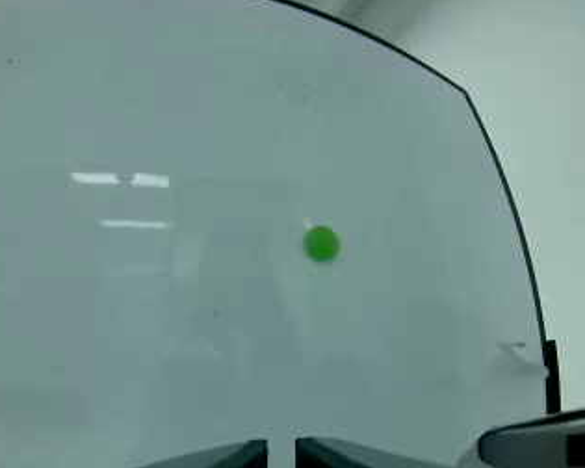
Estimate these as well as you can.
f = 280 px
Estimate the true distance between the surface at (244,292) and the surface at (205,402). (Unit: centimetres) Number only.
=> 8.5
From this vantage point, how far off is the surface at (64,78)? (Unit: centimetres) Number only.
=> 22.5
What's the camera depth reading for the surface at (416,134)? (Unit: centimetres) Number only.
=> 41.2
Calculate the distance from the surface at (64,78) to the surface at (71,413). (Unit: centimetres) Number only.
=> 30.3
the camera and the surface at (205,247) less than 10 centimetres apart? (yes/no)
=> no
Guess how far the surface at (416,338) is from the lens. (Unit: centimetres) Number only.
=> 25.3
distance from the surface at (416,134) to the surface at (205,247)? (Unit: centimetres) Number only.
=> 36.1
